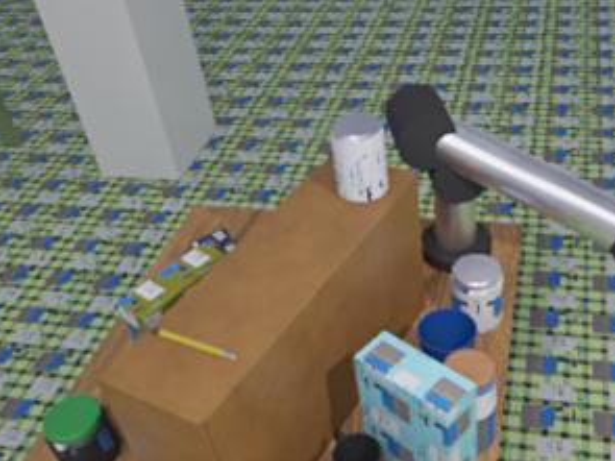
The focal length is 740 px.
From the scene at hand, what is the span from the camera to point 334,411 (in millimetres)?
1061

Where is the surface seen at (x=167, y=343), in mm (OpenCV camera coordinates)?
(-166, 137, 901)

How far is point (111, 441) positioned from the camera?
1087mm

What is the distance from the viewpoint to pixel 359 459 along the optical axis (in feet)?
3.323

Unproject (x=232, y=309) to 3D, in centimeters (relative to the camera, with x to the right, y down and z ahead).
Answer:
(-9.2, 10.1, 93.1)

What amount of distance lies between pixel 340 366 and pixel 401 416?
0.483 feet

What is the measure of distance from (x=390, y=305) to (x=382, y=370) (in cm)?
24.5

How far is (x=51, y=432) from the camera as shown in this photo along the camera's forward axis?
3.437ft

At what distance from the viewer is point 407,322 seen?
3.994 feet

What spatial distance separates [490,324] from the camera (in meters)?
1.188

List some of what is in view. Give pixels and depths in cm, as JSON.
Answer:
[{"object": "mug", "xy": [359, 459], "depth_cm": 101.3}]

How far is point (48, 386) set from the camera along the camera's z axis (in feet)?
7.384

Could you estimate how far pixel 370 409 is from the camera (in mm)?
978
